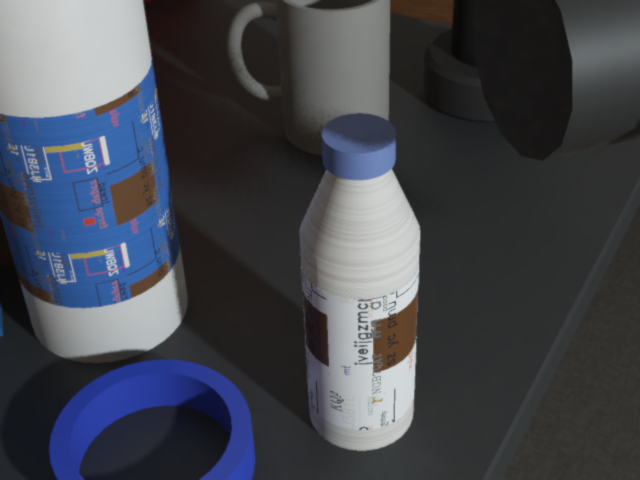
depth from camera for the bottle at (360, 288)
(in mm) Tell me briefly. Somewhere near 436 millimeters.
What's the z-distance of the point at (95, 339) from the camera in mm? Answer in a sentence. I'd estimate 544 millimeters.
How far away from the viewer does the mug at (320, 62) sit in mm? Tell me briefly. Approximately 656 millimeters.
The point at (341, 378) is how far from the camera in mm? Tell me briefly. Close to 473 millimeters.
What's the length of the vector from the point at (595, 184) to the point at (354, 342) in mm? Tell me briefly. Roughly 277 millimeters.
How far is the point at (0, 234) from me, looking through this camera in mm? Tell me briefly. 605 millimeters.
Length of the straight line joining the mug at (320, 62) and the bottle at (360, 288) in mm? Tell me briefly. approx 258 millimeters
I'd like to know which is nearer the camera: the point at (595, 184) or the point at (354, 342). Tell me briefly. Closer: the point at (354, 342)
